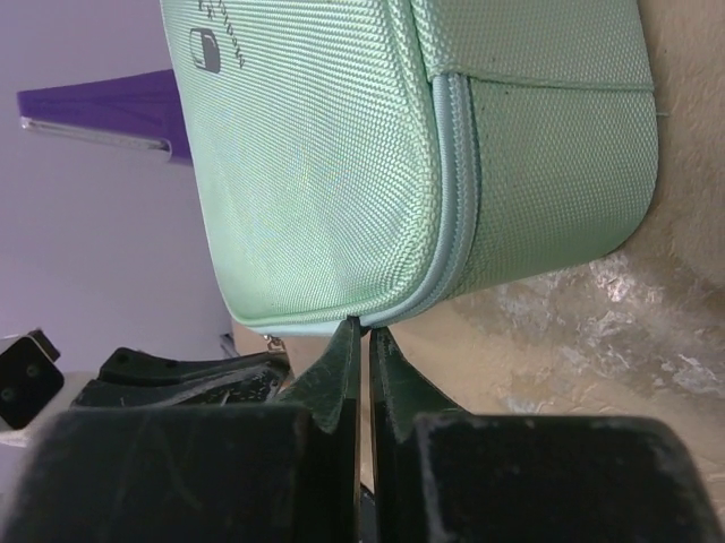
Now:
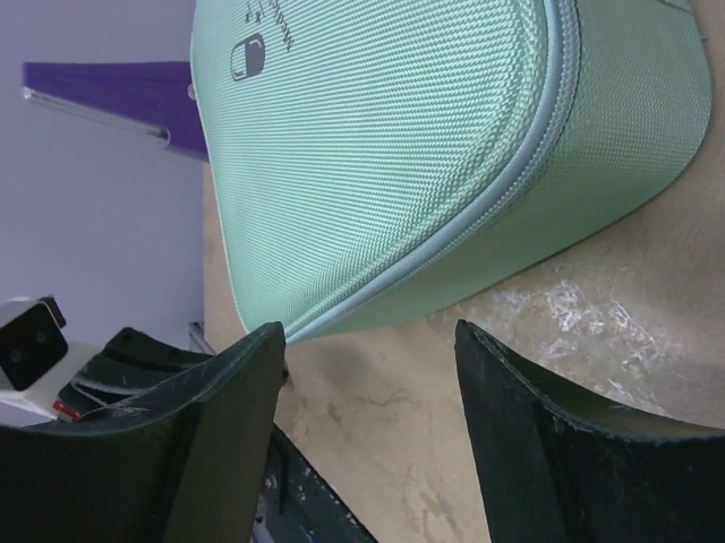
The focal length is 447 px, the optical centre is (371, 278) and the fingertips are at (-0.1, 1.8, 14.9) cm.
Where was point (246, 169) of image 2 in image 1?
[216, 158]
